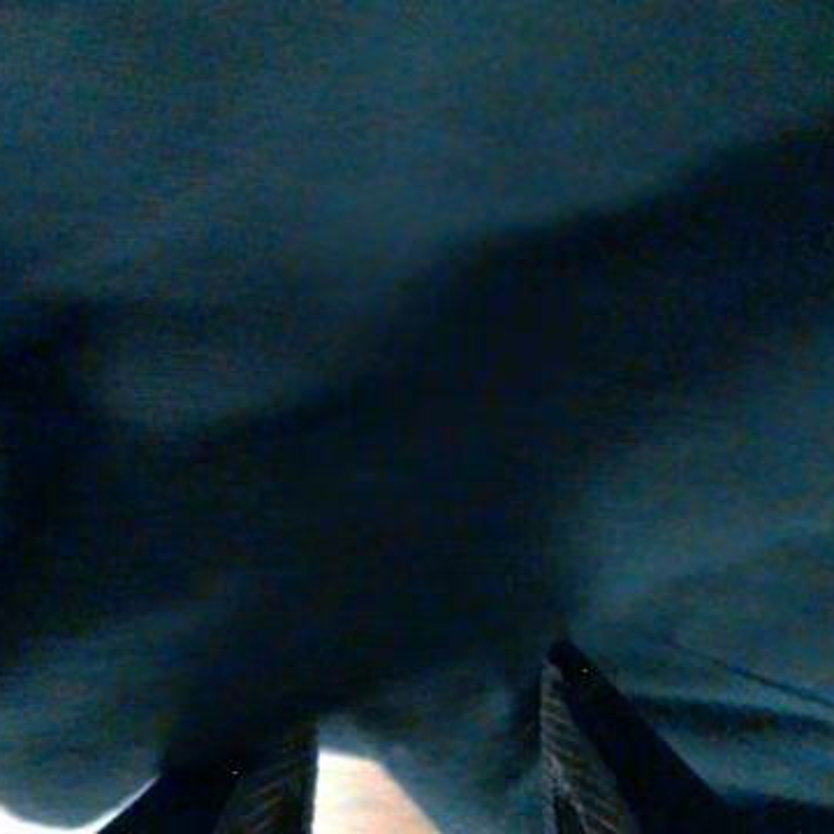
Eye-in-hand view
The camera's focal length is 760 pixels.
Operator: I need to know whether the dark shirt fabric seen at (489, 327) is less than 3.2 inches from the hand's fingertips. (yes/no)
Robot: yes
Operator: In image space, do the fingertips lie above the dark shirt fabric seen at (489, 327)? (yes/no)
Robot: no
